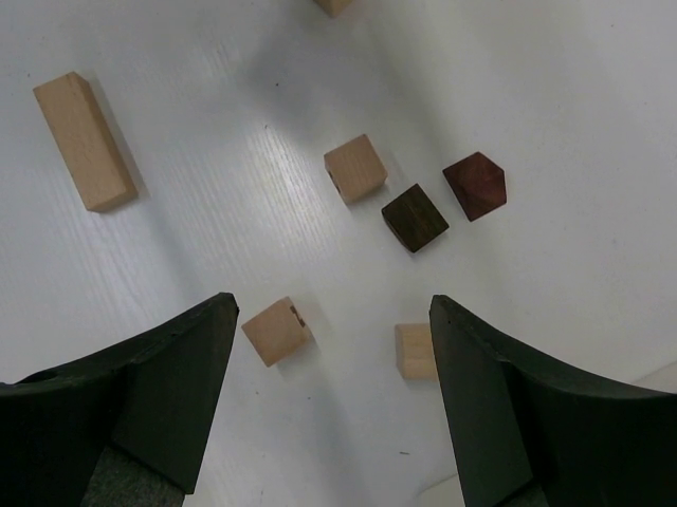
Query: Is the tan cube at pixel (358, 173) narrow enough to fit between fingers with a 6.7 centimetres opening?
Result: yes
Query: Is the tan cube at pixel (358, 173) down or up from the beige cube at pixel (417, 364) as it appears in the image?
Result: up
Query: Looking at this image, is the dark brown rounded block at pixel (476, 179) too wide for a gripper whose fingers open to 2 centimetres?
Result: yes
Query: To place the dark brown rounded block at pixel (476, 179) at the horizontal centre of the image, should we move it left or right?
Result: left
